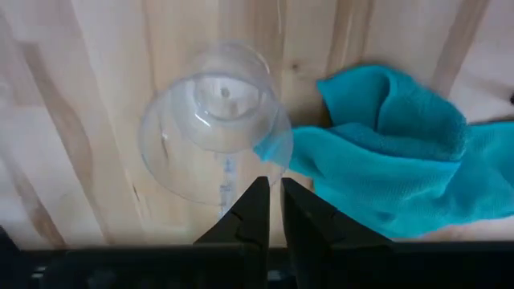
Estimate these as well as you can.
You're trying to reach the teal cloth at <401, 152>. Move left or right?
right
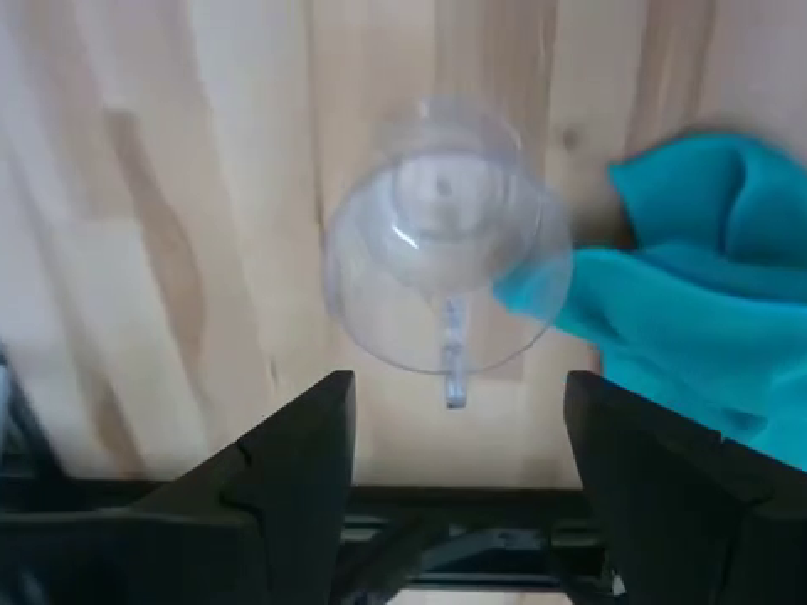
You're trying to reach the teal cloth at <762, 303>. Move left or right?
right
